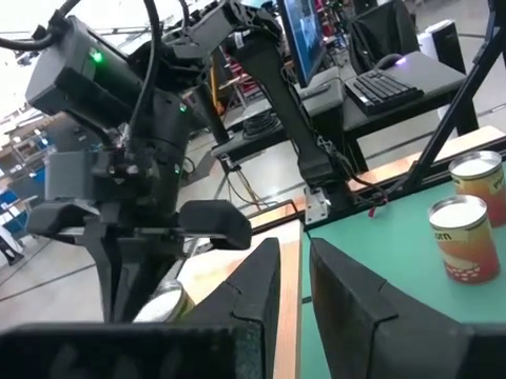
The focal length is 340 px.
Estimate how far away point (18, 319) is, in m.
3.304
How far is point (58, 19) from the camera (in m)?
0.249
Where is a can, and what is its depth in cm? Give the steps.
Pixel: (458, 215)
Opposite edges: (454, 196), (473, 284)
Size in the image = √((473 - 454)² + (284 - 196)²) = 90 px
Physical size ≈ 11.5 cm
Distance = focal length · physical size / size in the image = 340 · 11.5 / 90 = 43.4 cm
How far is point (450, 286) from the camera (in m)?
0.454
